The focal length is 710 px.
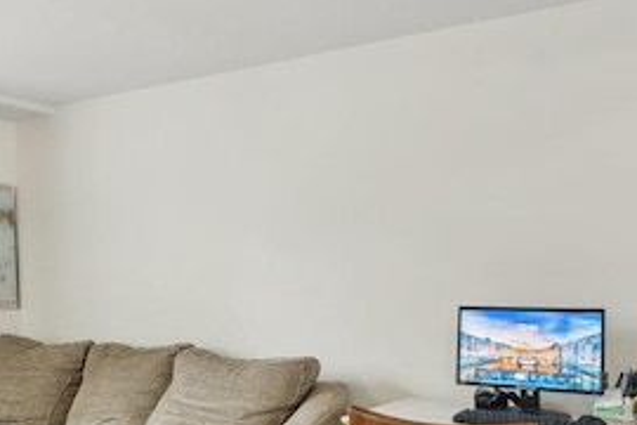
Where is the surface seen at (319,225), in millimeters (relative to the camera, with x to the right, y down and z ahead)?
(-4, 65, 3075)

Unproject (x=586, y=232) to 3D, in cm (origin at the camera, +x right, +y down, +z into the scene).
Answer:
(92, 8, 256)

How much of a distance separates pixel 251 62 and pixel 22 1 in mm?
1057

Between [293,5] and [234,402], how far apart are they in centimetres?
151

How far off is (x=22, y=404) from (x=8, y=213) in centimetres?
127

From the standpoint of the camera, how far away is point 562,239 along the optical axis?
2594mm

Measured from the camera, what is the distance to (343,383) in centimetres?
293

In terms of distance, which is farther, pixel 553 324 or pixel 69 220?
pixel 69 220

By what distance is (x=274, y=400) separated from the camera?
2724mm

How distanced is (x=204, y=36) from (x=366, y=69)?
26.7 inches

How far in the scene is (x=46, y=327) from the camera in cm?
392

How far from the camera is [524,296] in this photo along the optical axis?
8.63 ft

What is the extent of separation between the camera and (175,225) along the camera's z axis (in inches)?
137

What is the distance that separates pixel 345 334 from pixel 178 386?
75cm

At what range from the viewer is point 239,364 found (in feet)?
9.61

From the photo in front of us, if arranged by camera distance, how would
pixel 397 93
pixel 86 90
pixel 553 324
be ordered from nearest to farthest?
pixel 553 324 → pixel 397 93 → pixel 86 90

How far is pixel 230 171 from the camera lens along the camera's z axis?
3337mm

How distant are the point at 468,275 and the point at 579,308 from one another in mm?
420

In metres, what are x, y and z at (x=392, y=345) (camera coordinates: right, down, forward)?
(0.29, 0.55, 2.86)

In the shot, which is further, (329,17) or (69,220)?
(69,220)

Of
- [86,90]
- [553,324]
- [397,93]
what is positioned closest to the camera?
[553,324]

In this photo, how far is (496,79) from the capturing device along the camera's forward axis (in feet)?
9.06
